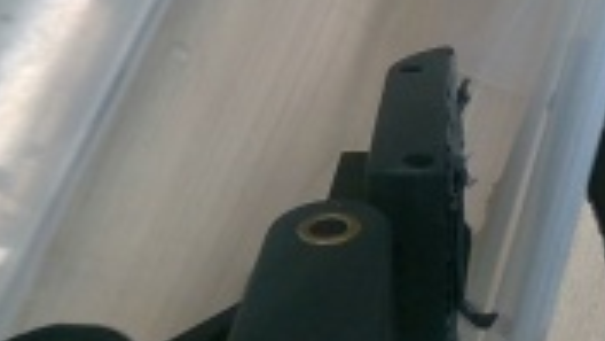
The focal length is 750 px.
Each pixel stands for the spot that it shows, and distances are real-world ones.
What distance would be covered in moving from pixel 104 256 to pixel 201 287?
0.071 ft

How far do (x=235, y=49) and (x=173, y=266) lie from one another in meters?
0.05

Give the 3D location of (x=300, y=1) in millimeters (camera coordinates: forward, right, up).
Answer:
(182, 0, 41)

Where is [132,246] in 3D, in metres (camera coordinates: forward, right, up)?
(0.175, -0.035, -0.016)

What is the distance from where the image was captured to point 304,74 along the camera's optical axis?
0.18 meters

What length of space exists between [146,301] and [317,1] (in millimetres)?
78

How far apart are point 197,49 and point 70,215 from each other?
0.149ft

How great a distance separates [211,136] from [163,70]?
1.9 cm

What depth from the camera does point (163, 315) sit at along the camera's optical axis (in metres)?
0.17

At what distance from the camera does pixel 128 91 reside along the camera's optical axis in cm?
18.1

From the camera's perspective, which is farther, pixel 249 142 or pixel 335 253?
pixel 249 142

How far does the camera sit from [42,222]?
17.8 centimetres

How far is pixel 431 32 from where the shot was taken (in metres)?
0.18

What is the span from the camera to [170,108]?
18.0cm

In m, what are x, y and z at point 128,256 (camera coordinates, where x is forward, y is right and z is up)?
(0.175, -0.036, -0.018)

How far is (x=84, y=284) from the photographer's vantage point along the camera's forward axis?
0.17m

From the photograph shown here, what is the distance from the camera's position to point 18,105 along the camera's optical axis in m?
0.18

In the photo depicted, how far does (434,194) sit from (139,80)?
0.13 meters

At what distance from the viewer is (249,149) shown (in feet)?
0.58
